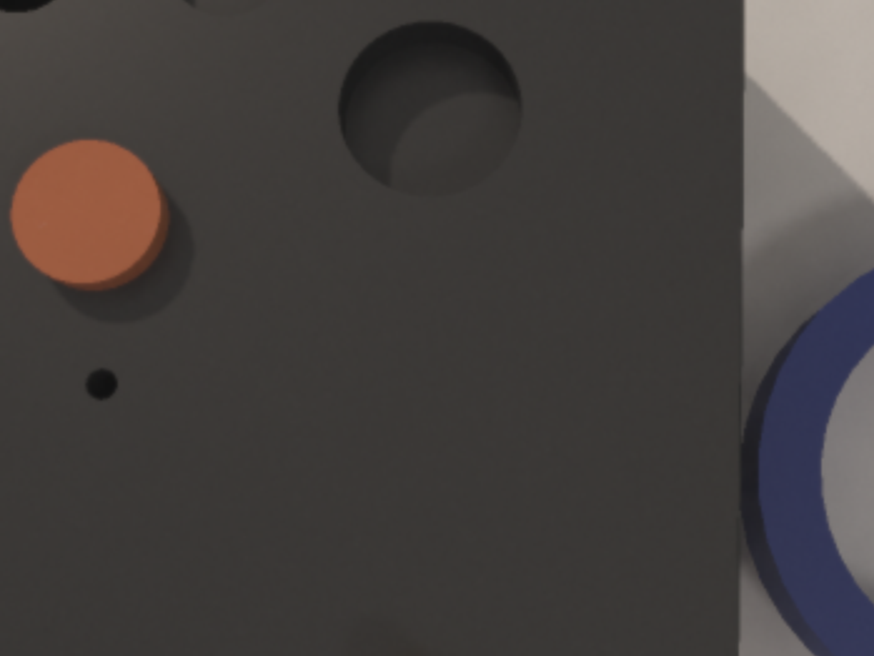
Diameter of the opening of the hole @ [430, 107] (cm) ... 3.3 cm
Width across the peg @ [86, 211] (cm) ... 2.6 cm
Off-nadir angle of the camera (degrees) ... 11 deg
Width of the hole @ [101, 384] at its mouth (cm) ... 0.6 cm
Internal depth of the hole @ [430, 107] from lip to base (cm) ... 1.1 cm
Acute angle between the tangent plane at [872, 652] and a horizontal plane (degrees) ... 0 deg
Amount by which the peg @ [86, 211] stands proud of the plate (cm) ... 0.6 cm
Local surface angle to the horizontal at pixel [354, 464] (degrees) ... 0 deg
